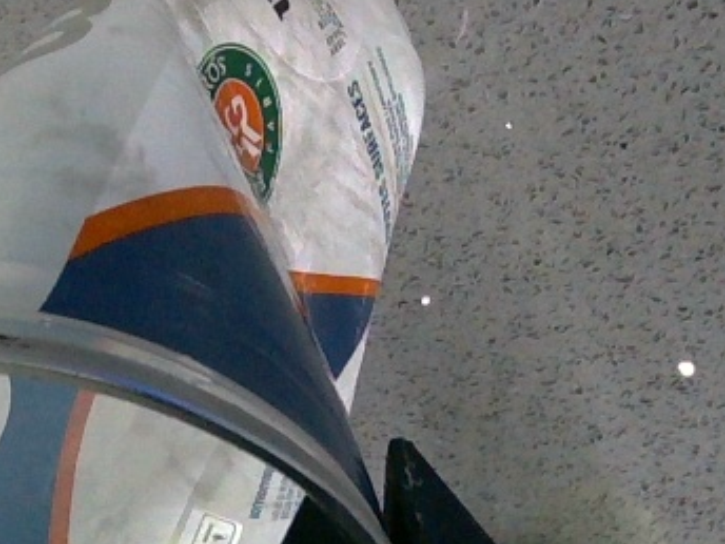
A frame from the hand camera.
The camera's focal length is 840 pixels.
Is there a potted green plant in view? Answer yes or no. no
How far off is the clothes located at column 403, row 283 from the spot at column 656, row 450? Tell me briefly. No clothes in view, so I can't say.
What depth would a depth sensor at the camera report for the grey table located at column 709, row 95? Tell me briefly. The depth is 247 millimeters.
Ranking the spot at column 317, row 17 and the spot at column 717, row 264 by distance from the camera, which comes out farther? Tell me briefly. The spot at column 717, row 264 is further.
